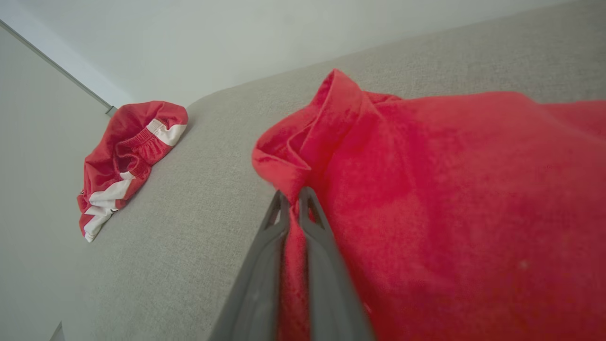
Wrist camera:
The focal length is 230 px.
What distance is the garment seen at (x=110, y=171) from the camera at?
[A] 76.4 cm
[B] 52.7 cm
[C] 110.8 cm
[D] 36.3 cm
[D]
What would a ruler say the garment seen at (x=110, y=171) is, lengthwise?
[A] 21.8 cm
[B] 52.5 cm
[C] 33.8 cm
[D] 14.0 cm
[A]
